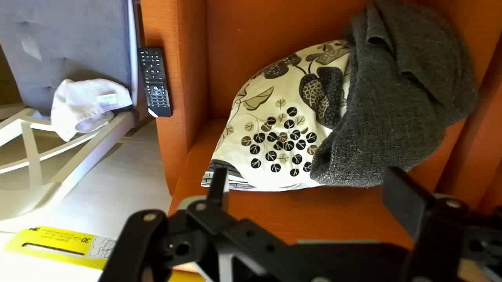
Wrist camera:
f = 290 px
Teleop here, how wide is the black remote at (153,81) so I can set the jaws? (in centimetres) About 5.5 cm across.
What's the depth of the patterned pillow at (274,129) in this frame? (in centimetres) The patterned pillow at (274,129) sits about 56.4 cm away.
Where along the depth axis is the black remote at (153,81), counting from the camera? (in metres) It's about 0.645 m away.
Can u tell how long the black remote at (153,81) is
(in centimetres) Looks like 15.9 cm.
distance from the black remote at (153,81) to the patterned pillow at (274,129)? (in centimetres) Estimated: 29.9 cm.
